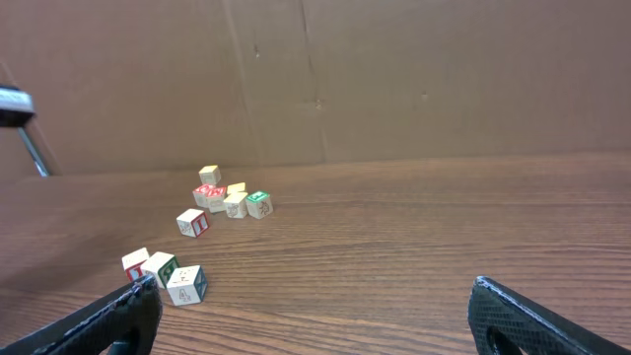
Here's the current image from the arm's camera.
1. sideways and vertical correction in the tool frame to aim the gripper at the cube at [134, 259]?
8.8 inches to the left, then 7.4 inches down.
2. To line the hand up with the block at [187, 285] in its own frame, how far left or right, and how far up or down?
5.3 inches to the left, then 7.0 inches down.
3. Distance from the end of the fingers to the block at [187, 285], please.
About 11.6 inches.
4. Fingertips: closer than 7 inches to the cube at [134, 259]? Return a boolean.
False
